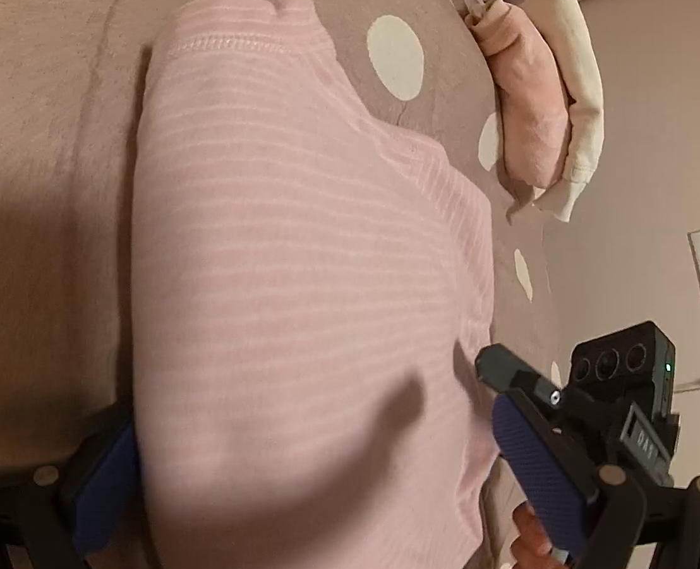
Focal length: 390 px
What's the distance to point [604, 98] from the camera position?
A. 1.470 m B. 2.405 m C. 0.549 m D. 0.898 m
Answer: D
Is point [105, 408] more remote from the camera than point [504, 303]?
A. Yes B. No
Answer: B
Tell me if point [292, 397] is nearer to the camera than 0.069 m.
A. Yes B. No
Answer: B
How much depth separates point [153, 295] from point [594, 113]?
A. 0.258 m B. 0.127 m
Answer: A
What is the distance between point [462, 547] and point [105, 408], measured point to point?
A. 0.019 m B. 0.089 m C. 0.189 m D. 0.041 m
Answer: C
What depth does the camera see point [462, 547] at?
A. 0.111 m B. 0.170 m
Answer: B
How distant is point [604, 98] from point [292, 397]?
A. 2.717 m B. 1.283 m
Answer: B
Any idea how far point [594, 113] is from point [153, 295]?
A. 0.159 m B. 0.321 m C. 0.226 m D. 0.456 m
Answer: D
